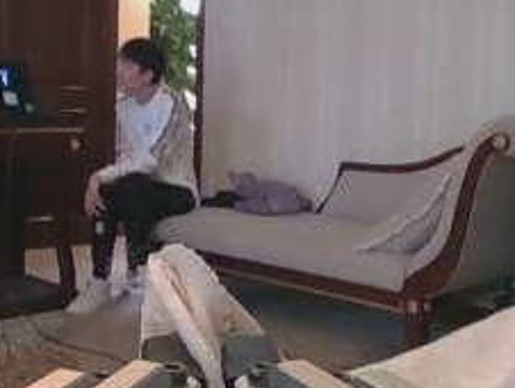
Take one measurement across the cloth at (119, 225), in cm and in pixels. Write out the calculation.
True size ≈ 45.1 cm
Edges: (93, 255), (161, 181)
Apparent size = √((161 − 93)² + (255 − 181)²) = 100 px
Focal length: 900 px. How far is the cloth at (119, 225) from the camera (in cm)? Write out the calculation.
Distance from the camera = focal length × true size ÷ apparent size = 900 × 45.1 ÷ 100 = 405.9 cm
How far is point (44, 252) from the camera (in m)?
4.43
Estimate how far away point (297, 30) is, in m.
4.39
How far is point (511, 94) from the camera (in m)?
3.59
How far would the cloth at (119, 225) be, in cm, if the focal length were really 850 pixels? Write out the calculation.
Distance from the camera = focal length × true size ÷ apparent size = 850 × 45.1 ÷ 100 = 383.4 cm
